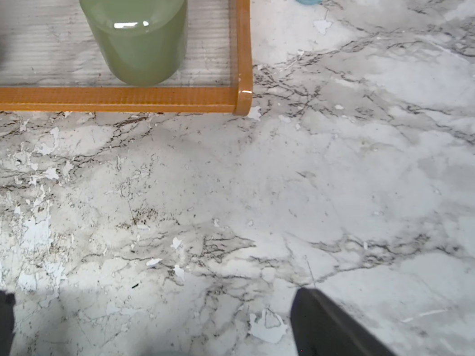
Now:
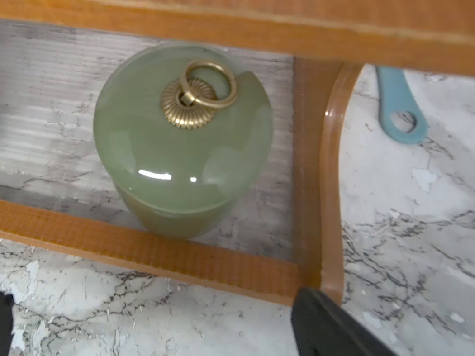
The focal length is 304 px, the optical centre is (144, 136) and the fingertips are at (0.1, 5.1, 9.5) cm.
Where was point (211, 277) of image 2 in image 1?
[173, 103]
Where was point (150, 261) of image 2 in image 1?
[132, 101]
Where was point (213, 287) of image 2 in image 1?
[175, 110]
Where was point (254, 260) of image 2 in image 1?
[200, 89]
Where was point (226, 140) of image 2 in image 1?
out of view
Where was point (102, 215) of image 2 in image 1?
[97, 85]
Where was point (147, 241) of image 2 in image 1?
[129, 92]
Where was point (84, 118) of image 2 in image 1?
[74, 27]
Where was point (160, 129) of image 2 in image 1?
out of view
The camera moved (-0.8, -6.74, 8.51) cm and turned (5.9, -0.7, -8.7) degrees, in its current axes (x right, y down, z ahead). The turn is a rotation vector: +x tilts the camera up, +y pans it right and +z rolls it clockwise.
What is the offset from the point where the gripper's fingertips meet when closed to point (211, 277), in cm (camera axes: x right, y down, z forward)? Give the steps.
Same point in image 1: (173, 103)
Lens distortion: small, but non-square pixels can throw off triangulation
Depth by eye ≈ 16.4 cm
Right of the camera ≈ 3.6 cm
Down from the camera ≈ 7.1 cm
From the fingertips = (right, down, depth) - fingertips = (3.6, 7.1, 16.4) - (0.1, 5.1, 9.5) = (3.5, 2.0, 6.9) cm
Would closing now pinch that exact spot? no
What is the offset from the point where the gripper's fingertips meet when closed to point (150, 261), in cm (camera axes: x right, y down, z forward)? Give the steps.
Same point in image 1: (132, 101)
Lens distortion: small, but non-square pixels can throw off triangulation
Depth by eye ≈ 17.0 cm
Right of the camera ≈ 0.3 cm
Down from the camera ≈ 6.5 cm
From the fingertips = (right, down, depth) - fingertips = (0.3, 6.5, 17.0) - (0.1, 5.1, 9.5) = (0.2, 1.4, 7.5) cm
Would closing now pinch that exact spot? no
